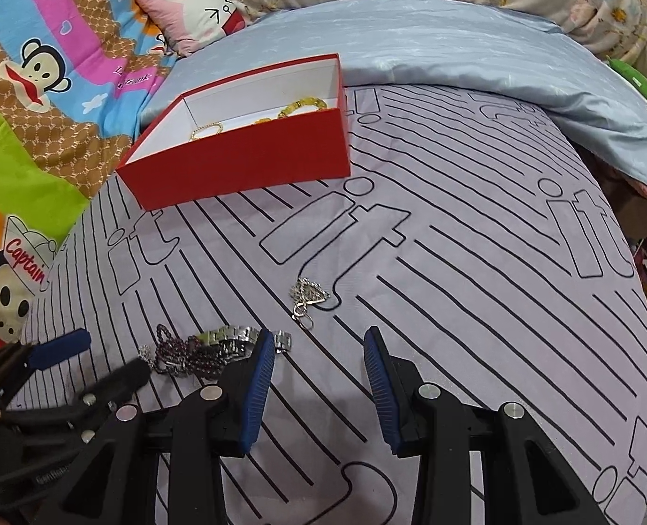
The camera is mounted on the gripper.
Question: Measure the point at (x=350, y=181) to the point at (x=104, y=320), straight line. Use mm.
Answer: 252

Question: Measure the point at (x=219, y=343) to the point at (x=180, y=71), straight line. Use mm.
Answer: 718

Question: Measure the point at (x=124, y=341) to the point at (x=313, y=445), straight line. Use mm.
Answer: 169

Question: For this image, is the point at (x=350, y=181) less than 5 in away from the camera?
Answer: No

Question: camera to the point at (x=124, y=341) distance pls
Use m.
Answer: 0.189

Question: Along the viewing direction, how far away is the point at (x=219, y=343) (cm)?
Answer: 16.0

